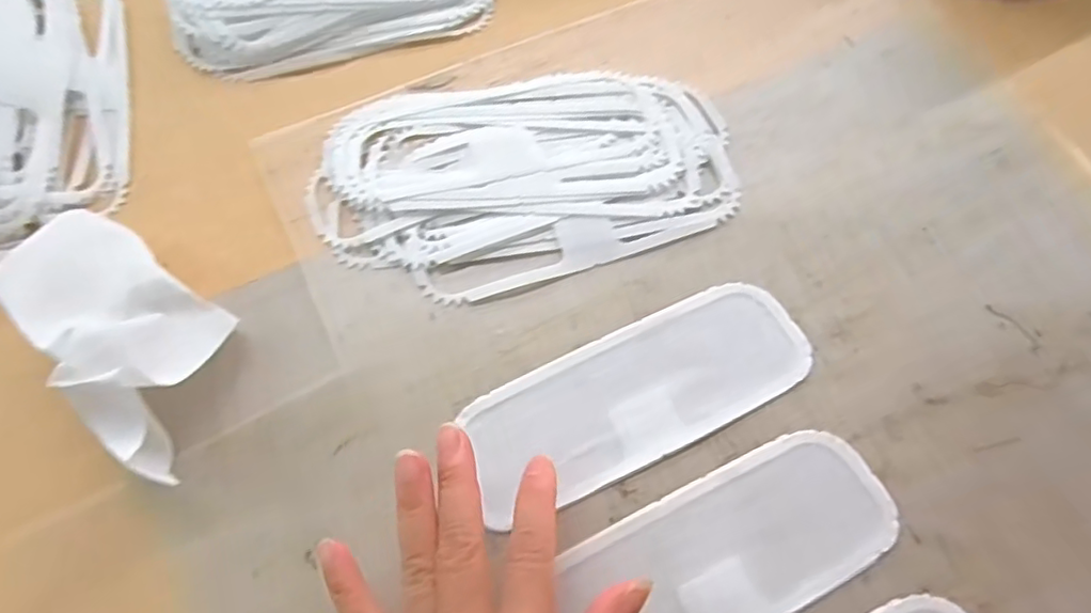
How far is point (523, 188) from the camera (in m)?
0.363
